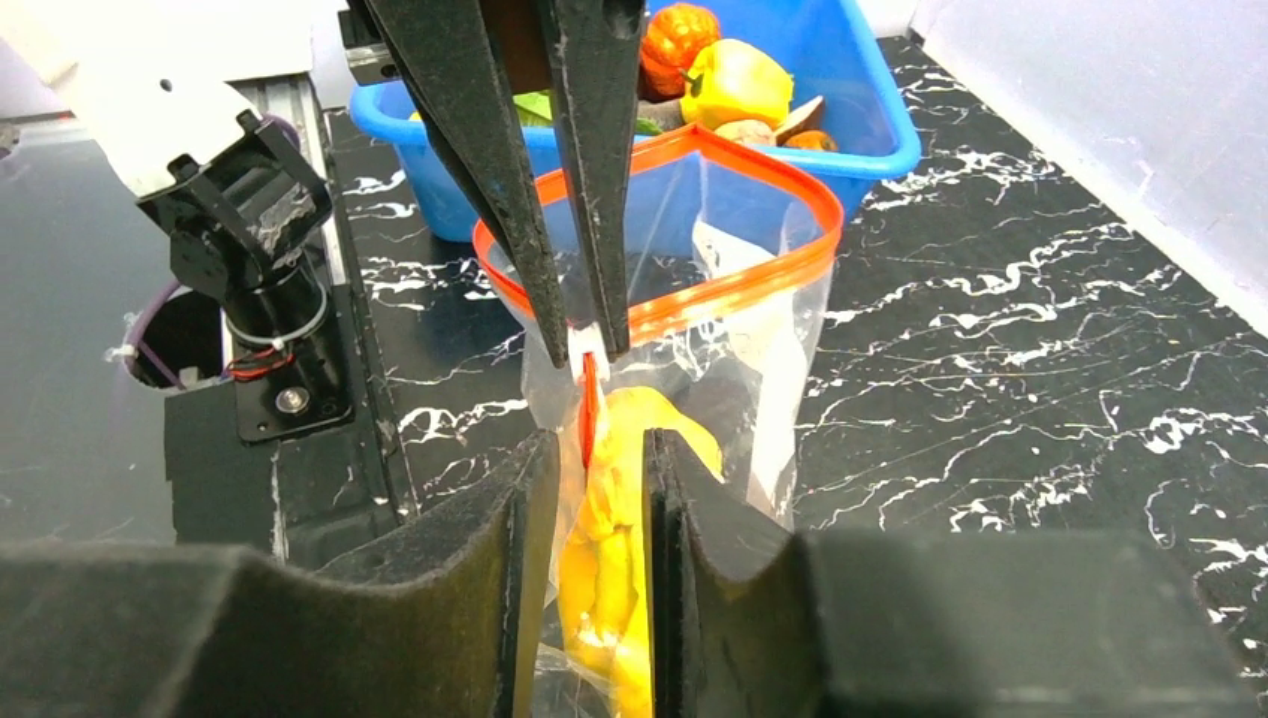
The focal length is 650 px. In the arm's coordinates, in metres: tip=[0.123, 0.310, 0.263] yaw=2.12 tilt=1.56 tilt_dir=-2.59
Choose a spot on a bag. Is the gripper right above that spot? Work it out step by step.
Bag: pixel (711, 299)
Spot straight below the gripper: (596, 473)
Offset right in the picture ≈ 0.031 m
Offset up in the picture ≈ 0.049 m
Picture right, in the arm's axes = (cos(yaw), sin(yaw)) = (cos(2.12), sin(2.12)) = (-0.522, 0.853)
Picture up, in the arm's axes = (-sin(yaw), cos(yaw)) = (-0.853, -0.522)
Move = offset right * picture right + offset up * picture up = 0.031 * (-0.522, 0.853) + 0.049 * (-0.853, -0.522) = (-0.058, 0.001) m
Target = tip + move = (0.123, 0.310) + (-0.058, 0.001) = (0.065, 0.311) m
Length of the move = sqrt((-0.058)^2 + 0.001^2) = 0.058 m
Lined up (within 0.02 m)? 0.058 >= 0.02, so no
